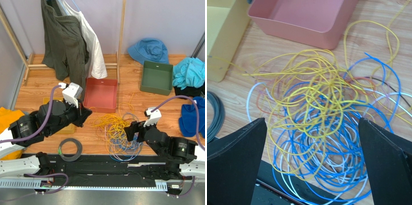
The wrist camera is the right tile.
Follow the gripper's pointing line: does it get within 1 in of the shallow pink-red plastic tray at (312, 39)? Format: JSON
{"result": false}
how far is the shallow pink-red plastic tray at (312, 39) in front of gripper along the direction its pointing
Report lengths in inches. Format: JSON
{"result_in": 8.6}
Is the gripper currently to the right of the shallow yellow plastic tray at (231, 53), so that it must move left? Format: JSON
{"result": true}
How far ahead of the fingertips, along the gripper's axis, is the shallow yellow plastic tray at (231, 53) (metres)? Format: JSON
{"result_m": 0.259}
